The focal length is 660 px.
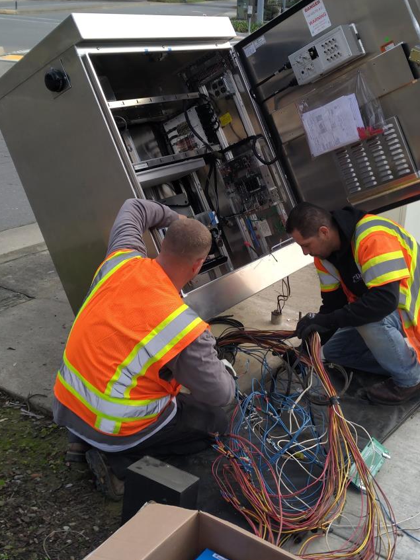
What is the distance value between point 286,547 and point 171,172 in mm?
1998

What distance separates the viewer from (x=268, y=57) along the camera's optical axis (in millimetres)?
3620

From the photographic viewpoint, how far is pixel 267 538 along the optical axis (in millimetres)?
2473

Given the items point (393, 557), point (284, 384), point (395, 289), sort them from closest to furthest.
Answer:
1. point (393, 557)
2. point (395, 289)
3. point (284, 384)

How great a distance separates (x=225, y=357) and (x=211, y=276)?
0.60 m

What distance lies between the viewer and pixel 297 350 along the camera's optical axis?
3.40 m

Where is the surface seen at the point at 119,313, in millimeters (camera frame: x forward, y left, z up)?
(2393, 325, -118)

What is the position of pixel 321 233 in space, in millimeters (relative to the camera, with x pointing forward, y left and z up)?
(3057, -522, 218)

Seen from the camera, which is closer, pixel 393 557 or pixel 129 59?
pixel 393 557

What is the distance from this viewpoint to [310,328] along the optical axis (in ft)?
10.3

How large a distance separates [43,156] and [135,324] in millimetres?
1328

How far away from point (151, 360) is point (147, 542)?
70cm

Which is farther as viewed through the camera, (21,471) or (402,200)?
(402,200)

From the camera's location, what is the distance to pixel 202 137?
405 cm

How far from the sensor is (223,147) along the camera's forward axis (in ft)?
13.2

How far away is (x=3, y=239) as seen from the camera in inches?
215

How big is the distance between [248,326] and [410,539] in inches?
72.9

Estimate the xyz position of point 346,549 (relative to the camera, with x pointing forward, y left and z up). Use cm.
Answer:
(245, -50, -97)

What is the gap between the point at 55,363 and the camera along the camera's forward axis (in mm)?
3598

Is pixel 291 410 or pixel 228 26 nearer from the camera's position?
pixel 291 410

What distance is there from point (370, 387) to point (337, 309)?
44cm

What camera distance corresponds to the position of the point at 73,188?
3203mm

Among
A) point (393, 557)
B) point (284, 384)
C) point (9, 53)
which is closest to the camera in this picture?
point (393, 557)
